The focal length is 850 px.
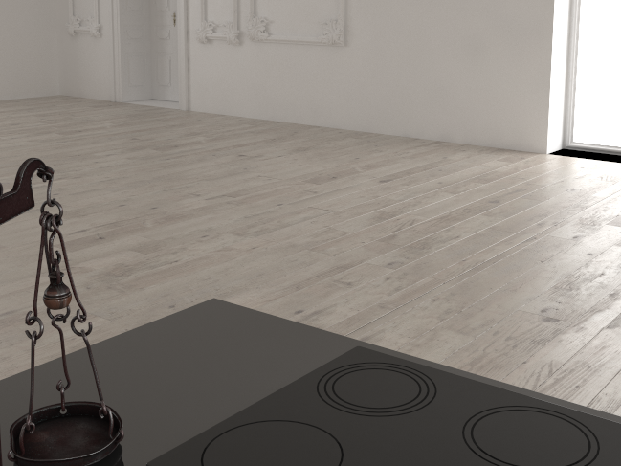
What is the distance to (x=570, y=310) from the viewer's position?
4.26m

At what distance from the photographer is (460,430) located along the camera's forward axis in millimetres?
1290

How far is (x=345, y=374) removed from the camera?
148 cm

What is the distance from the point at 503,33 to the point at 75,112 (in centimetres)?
590

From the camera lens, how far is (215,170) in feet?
25.1

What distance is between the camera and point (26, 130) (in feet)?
32.3

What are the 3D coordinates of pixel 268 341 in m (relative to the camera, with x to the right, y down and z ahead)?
(-0.08, 0.20, 1.64)

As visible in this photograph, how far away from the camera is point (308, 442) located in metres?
1.26

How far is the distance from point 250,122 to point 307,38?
1.31 meters

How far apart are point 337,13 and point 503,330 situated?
6.55 meters

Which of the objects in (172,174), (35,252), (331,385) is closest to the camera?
(331,385)

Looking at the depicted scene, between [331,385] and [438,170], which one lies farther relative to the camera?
[438,170]

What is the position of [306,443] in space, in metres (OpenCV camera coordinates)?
(0.00, 0.30, 1.26)

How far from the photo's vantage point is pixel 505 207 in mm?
6348

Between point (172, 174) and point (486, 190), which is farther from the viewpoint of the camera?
point (172, 174)

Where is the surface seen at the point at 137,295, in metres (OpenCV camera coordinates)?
(-0.89, 0.31, 4.51)

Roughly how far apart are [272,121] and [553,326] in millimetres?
7127

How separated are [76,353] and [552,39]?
7.53m

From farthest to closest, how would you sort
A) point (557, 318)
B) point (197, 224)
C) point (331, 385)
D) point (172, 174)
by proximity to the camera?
point (172, 174) > point (197, 224) > point (557, 318) > point (331, 385)

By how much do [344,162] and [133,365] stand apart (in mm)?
6621

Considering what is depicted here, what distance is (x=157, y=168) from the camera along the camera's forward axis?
25.3 ft

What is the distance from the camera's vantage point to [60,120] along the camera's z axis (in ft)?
35.1
